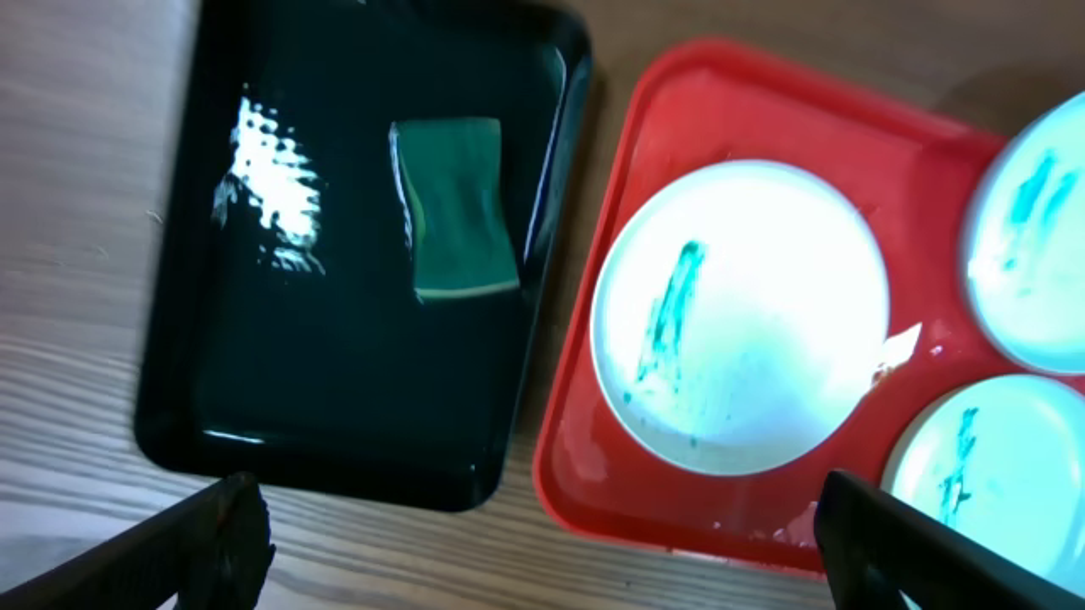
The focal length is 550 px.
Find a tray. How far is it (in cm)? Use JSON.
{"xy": [729, 104], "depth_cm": 32.0}
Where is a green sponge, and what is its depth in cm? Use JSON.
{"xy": [446, 151], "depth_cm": 27.5}
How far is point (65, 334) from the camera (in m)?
0.29
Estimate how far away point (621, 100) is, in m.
0.31
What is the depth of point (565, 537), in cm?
34.3
